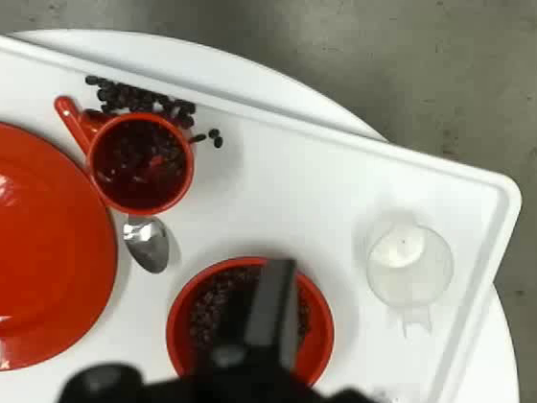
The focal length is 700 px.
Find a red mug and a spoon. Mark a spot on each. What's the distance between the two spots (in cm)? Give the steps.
Red mug: pixel (135, 147), depth ~ 63.5 cm
Spoon: pixel (144, 233), depth ~ 68.8 cm
Offset across the image ~ 8.0 cm
Depth offset = 68.8 - 63.5 = 5.3 cm
Total distance = sqrt(offset across the image**2 + depth offset**2) = sqrt(8.0**2 + 5.3**2) = 9.6 cm
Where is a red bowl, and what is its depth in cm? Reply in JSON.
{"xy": [318, 342], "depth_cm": 70.5}
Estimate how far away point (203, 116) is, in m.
0.675
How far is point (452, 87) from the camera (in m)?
1.477
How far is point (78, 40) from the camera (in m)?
0.655
